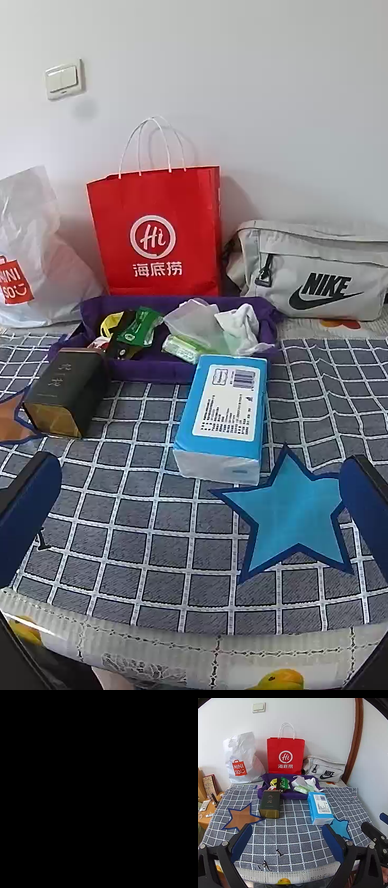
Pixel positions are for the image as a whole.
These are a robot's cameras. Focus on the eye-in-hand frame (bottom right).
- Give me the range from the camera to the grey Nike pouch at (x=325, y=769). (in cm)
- It's about 60.1 centimeters away.
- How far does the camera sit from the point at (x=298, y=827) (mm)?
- The point at (x=298, y=827) sits about 345 millimeters away.
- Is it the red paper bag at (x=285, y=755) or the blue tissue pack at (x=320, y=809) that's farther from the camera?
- It would be the red paper bag.
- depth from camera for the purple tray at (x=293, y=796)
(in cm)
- I'd estimate 45.2 centimeters.
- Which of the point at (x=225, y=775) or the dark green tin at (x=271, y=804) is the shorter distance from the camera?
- The dark green tin at (x=271, y=804) is in front.
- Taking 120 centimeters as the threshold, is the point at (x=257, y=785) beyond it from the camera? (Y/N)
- N
